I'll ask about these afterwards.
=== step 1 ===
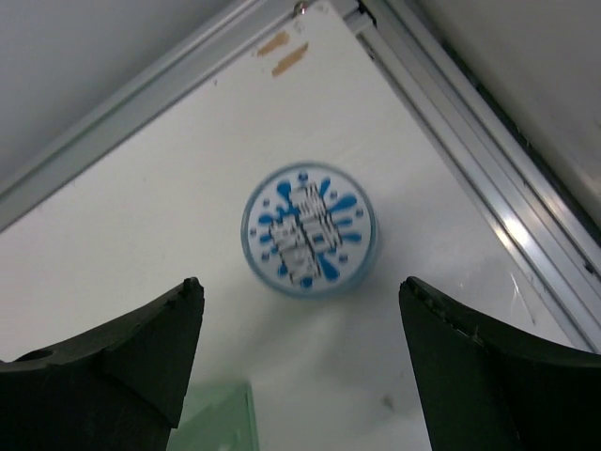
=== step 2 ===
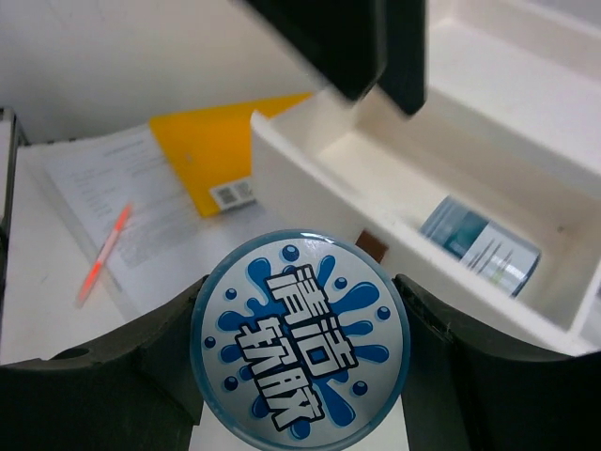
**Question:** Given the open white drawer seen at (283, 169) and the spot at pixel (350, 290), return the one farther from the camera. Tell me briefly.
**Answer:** The open white drawer seen at (283, 169) is more distant.

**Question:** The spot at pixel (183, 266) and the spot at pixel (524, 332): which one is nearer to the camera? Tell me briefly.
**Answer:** That would be the spot at pixel (524, 332).

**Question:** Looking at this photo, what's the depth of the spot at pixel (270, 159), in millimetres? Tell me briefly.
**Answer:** I'd say 273 millimeters.

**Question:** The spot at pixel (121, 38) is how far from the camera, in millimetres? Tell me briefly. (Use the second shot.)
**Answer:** Somewhere near 572 millimeters.

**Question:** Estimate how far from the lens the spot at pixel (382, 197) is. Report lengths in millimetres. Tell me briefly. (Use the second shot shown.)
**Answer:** Estimated at 334 millimeters.

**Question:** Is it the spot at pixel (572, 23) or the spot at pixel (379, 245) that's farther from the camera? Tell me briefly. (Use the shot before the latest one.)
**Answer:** I'd go with the spot at pixel (379, 245).

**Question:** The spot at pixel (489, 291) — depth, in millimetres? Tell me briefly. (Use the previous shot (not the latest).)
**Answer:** 214 millimeters.

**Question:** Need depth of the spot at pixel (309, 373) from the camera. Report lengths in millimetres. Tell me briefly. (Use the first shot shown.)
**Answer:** 231 millimeters.

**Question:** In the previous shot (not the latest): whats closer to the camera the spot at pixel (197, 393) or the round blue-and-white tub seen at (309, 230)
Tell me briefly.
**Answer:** Looks like the round blue-and-white tub seen at (309, 230).

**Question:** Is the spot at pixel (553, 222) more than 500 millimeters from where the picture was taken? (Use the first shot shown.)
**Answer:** no

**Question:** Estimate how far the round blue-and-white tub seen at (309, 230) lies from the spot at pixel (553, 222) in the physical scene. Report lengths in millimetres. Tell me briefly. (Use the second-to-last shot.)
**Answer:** Estimated: 160 millimeters.

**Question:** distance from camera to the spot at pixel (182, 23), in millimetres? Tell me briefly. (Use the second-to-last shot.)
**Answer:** Somewhere near 284 millimeters.

